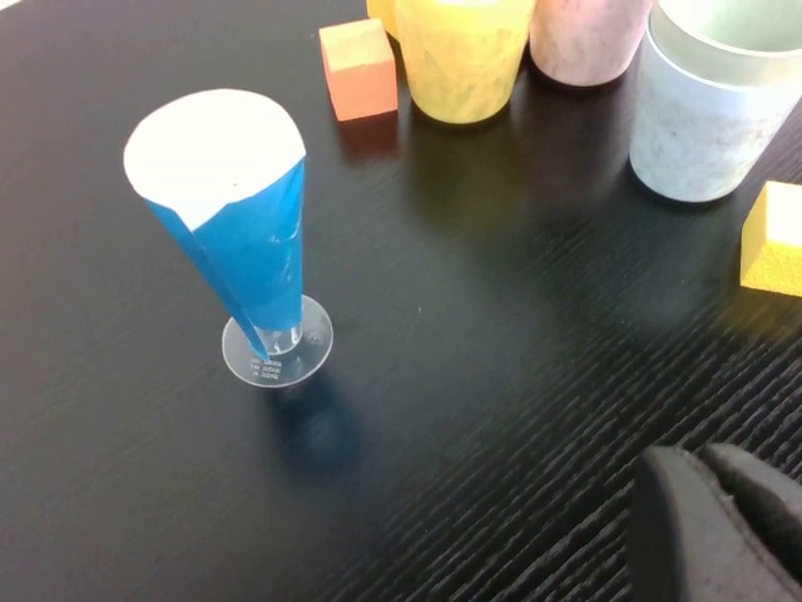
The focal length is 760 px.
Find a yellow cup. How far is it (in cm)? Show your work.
Position in the image: (460, 44)
Endpoints: (404, 62), (519, 62)
Span in the image = 519 − 404 = 115 px
Real span ≈ 6.2 cm
Distance = focal length × real span / span in the image = 760 × 6.2 / 115 = 41.0 cm
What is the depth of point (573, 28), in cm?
41.1
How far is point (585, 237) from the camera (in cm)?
39.1
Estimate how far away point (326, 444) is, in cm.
33.1
